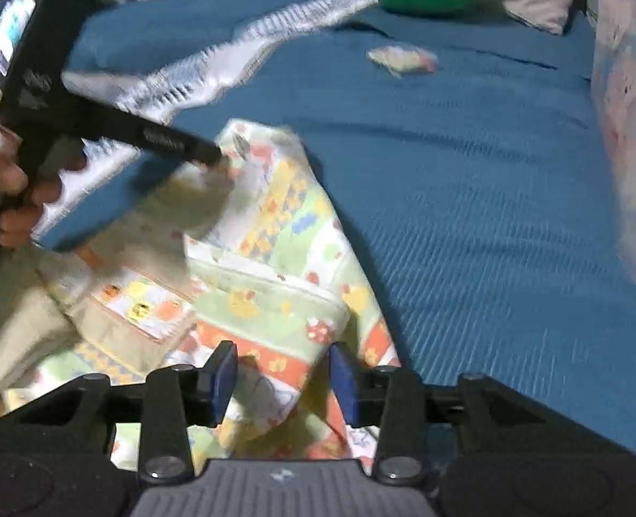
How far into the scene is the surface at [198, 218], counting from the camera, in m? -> around 0.258 meters
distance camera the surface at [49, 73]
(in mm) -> around 157 millimeters
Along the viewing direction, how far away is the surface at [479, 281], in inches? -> around 8.3 inches
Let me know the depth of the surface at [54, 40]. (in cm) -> around 15.2 centimeters
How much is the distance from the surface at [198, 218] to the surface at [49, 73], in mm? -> around 136 millimeters
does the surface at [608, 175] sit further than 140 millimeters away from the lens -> yes
